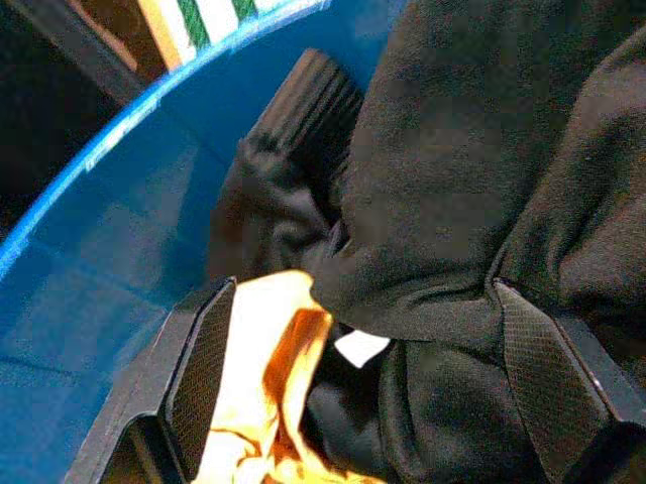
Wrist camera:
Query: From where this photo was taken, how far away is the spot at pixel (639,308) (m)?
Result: 0.097m
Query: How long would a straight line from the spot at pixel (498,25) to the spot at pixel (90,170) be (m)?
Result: 0.174m
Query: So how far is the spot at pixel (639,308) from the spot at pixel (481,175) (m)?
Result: 0.049m
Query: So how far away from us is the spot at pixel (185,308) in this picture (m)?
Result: 0.090m
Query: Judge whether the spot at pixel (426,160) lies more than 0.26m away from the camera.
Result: no
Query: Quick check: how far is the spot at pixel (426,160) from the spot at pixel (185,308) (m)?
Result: 0.076m
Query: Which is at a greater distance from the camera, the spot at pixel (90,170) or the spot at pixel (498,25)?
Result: the spot at pixel (90,170)
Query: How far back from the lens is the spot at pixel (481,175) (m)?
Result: 0.114m
